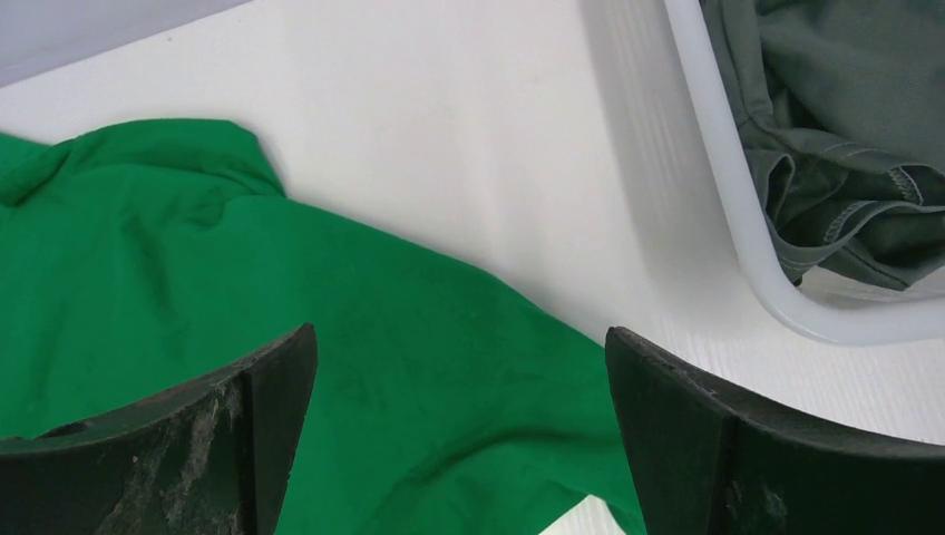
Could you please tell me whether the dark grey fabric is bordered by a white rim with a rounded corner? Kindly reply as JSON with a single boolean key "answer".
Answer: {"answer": true}
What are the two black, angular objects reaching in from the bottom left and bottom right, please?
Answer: They are the fingers of the gripper that carries the camera.
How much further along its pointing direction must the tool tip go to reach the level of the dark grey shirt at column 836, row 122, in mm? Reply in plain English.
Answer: Moving straight along its axis, the tool tip reaches the level of the dark grey shirt at column 836, row 122 after 117 mm.
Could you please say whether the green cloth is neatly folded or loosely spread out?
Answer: Loosely spread out
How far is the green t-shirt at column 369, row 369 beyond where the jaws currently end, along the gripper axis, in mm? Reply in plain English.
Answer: In the gripper's forward direction, the gap from the tips to the green t-shirt at column 369, row 369 measures 78 mm.
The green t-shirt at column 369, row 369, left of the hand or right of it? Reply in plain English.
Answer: From the hand's current position, the green t-shirt at column 369, row 369 is to the left.
